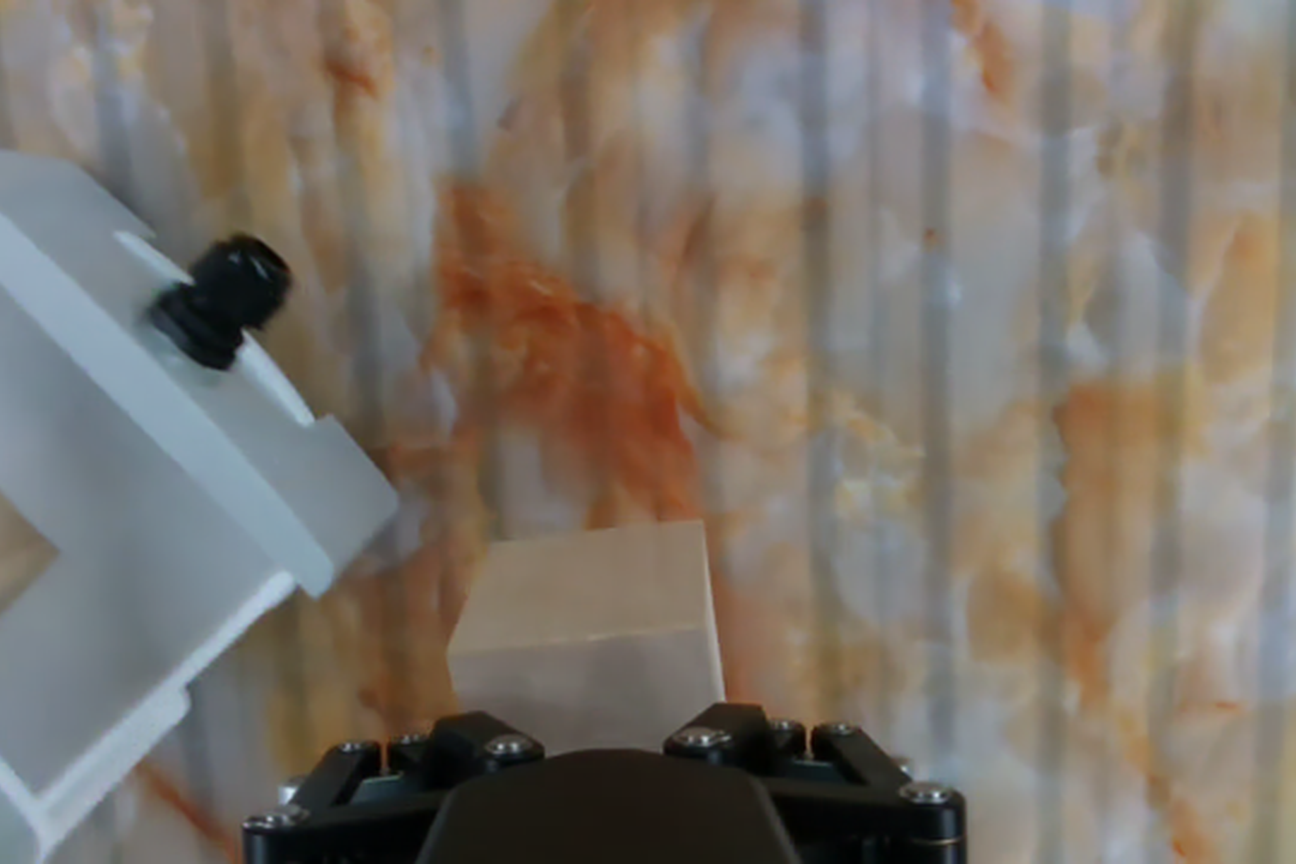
[request] If the camera wanted to lean toward the black knob, which way would it lean, right or left?
[reply] left
[request] Scanning sideways across the image, starting from which edge, right or left, would the black knob turn up later?
[reply] right
